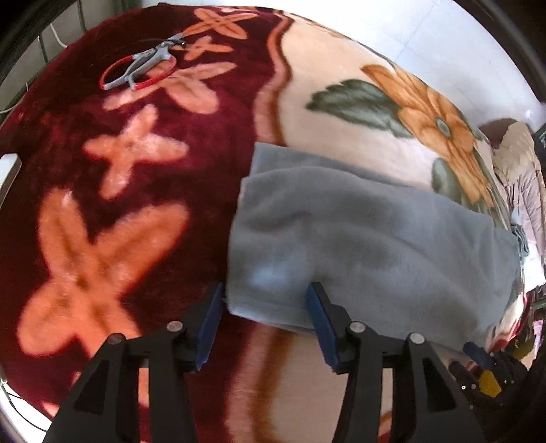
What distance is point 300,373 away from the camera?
0.110 metres

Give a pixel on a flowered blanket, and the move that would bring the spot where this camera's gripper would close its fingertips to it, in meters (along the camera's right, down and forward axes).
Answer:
(102, 239), offset (-0.110, -0.030, -0.019)

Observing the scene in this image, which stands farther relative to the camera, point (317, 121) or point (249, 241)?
point (317, 121)

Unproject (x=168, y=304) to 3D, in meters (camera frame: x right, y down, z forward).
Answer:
(-0.057, 0.043, 0.110)

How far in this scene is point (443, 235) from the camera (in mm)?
141

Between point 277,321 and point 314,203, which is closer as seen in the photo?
point 277,321

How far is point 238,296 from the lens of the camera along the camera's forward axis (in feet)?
0.378

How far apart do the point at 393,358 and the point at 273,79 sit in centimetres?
29.9

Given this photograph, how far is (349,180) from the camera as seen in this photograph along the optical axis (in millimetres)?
142

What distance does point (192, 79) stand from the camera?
0.622 ft

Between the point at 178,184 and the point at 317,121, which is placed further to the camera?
the point at 317,121

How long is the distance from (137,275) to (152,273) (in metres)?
0.011

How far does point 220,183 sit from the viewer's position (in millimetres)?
148

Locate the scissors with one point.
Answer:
(147, 65)

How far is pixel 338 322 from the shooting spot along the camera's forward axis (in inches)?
3.15

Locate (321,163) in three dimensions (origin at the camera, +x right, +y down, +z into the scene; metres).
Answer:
(0.045, -0.054, 0.154)

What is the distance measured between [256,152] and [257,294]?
10.5 cm

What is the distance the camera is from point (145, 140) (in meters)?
0.148

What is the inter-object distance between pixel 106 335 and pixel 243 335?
9.0cm
